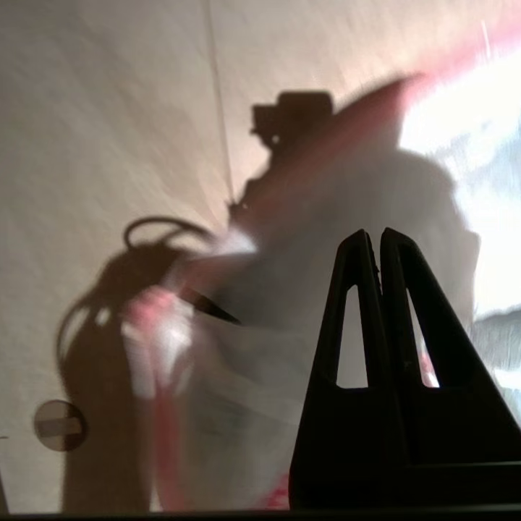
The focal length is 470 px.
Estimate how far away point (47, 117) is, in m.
0.457
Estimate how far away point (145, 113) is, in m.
0.450
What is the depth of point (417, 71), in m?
0.426
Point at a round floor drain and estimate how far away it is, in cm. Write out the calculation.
Pixel: (59, 422)
Edge pixels: (34, 425), (86, 425)
Apparent span = 86 - 34 = 52 px
Actual span: about 5.8 cm
Depth = focal length * actual span / apparent span = 470 * 5.8 / 52 = 52.4 cm
